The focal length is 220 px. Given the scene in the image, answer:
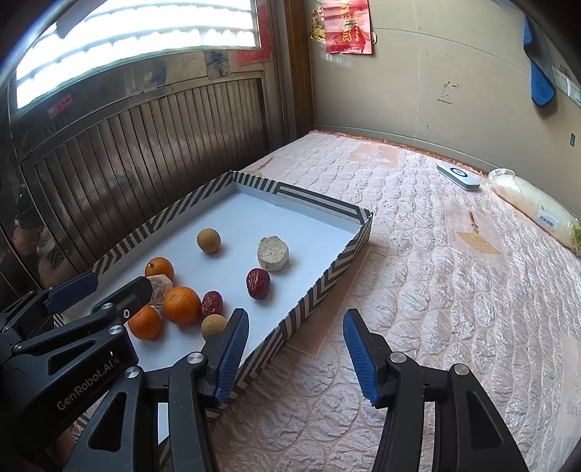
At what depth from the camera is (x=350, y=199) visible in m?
0.30

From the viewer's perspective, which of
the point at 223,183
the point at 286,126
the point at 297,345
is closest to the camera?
the point at 297,345

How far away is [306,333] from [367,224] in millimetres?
115

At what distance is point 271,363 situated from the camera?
0.15 m

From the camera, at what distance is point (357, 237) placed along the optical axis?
193 mm

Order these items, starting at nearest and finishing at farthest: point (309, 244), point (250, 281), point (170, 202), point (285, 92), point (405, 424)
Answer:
point (405, 424) < point (250, 281) < point (309, 244) < point (170, 202) < point (285, 92)

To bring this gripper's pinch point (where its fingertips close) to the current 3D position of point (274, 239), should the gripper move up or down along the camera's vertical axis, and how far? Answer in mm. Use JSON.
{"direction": "up", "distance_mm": 55}

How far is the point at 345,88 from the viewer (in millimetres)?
591

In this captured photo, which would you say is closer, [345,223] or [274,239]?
[274,239]

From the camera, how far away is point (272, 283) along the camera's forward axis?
20.4 cm

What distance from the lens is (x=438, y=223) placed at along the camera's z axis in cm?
25.7

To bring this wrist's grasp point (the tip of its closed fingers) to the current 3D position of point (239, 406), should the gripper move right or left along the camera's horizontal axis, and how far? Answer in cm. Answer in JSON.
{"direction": "left", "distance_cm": 3.7}

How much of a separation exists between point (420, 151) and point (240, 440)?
2.117 ft

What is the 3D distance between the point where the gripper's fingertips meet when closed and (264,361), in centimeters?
4.1

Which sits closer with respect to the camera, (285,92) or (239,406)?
(239,406)

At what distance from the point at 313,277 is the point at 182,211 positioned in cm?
20.2

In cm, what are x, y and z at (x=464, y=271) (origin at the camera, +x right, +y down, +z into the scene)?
(19.3, 1.5, 19.5)

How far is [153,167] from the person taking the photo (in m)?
0.35

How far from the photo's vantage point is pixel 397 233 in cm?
24.3

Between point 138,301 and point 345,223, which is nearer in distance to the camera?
point 138,301

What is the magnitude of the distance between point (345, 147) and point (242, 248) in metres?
0.38

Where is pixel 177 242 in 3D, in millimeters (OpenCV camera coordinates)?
(-146, -20, 258)

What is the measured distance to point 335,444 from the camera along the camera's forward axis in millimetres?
106

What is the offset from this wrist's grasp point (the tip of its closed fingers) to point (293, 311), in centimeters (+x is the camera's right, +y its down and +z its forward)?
(0.0, -0.2, 1.3)

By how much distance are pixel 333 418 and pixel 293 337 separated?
0.228 ft

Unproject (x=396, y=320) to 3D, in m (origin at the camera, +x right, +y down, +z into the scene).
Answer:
(0.087, 0.052, 0.168)

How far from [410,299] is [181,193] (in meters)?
0.47
